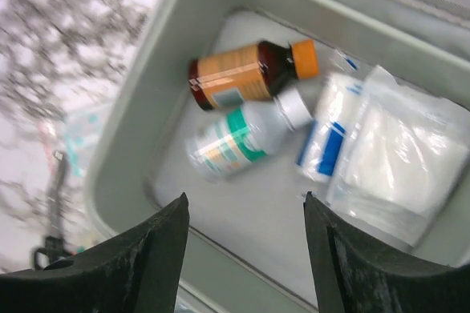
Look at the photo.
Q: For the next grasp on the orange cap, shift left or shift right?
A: right
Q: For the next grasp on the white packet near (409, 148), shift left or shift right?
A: right
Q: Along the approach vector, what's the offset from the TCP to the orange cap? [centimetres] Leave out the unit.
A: 13.2
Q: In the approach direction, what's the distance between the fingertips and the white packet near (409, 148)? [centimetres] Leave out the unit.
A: 7.4
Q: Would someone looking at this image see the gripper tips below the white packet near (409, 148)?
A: yes
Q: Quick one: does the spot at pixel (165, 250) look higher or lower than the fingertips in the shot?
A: lower
